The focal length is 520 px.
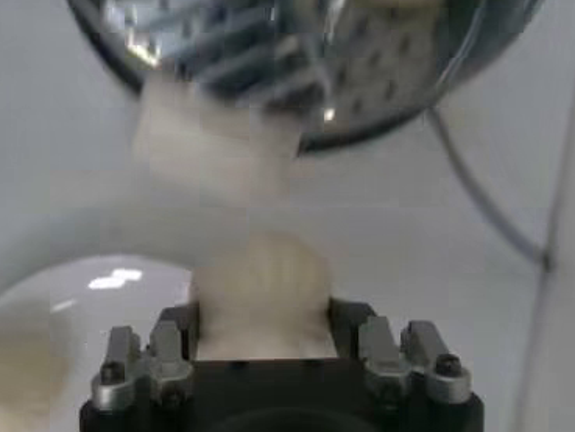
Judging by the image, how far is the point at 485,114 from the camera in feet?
1.669

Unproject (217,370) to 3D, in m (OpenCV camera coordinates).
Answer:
(-0.022, 0.048, 0.160)

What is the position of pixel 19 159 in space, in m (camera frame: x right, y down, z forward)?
(-0.237, -0.049, 0.435)

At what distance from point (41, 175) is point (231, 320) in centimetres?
30.0

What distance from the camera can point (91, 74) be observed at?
451mm

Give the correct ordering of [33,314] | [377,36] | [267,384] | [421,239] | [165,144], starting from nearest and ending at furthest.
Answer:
[267,384] → [165,144] → [377,36] → [33,314] → [421,239]

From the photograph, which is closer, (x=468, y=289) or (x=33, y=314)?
(x=33, y=314)

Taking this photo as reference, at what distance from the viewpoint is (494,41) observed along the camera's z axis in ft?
0.944

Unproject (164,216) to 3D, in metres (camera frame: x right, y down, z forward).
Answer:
(-0.110, 0.000, 0.451)

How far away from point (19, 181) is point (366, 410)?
15.58 inches

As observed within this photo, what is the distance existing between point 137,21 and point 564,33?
1.437ft

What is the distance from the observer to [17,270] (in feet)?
1.402

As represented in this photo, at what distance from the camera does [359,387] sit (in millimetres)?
154

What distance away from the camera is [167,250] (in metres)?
0.449

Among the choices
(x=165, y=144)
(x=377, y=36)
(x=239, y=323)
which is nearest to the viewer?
(x=239, y=323)

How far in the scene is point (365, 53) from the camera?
0.335 meters

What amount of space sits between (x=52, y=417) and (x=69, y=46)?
324 millimetres

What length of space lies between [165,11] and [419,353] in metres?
0.255

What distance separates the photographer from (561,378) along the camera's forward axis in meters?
0.482

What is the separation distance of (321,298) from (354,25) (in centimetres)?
19.2

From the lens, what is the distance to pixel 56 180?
0.439 metres

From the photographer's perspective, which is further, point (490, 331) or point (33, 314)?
point (490, 331)
